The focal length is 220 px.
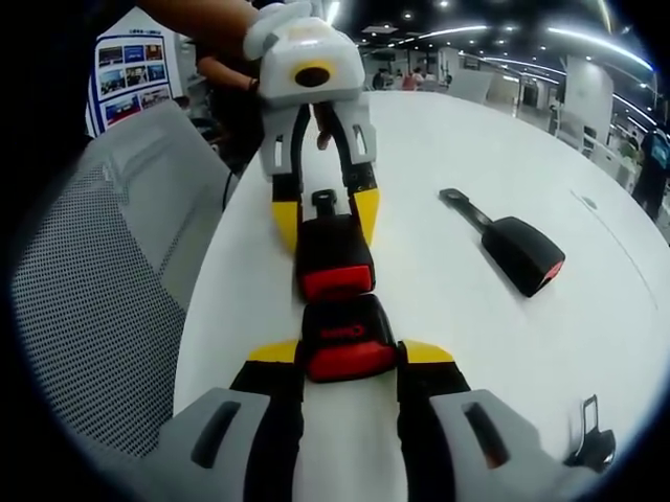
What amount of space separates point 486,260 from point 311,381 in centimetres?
16.5

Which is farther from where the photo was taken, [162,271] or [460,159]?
[460,159]

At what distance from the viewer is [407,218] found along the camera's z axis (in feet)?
0.698

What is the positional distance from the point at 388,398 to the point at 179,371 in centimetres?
15.0

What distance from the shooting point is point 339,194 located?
0.259m

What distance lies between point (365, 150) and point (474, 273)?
5.28 inches

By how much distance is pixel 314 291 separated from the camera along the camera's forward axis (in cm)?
13.7

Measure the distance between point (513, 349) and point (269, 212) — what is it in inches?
10.59

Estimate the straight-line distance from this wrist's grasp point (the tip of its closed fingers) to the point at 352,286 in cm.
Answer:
3.9

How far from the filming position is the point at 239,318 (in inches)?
5.83

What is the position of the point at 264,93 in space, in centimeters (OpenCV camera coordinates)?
(-5.4, -10.6, 11.9)

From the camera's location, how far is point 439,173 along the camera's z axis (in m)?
0.280

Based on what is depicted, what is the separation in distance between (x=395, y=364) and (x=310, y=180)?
0.843ft

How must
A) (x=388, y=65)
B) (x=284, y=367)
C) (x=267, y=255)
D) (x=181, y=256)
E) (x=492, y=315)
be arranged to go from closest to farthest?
(x=284, y=367) → (x=492, y=315) → (x=267, y=255) → (x=181, y=256) → (x=388, y=65)

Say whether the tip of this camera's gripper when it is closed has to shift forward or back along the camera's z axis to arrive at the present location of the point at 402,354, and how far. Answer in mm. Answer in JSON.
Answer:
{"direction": "back", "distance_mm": 31}

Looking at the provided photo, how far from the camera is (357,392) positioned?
106 millimetres

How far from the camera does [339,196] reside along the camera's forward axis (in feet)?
0.833

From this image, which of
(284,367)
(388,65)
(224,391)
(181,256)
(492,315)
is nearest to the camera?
(224,391)

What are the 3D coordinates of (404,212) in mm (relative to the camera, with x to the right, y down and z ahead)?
(64, -35, 220)

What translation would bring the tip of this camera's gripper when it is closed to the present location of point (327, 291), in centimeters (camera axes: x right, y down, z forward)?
(-1.4, -3.4, 1.2)

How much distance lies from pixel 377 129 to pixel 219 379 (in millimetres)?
536

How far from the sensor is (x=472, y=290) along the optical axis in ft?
0.473

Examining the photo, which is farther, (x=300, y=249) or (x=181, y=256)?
(x=181, y=256)

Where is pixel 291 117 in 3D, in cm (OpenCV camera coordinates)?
(-4.2, -10.6, 15.6)

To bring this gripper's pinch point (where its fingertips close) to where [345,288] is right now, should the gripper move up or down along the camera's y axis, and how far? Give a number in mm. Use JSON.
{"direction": "up", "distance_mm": 35}

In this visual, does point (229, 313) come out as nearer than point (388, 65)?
Yes

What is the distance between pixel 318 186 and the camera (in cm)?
27.8
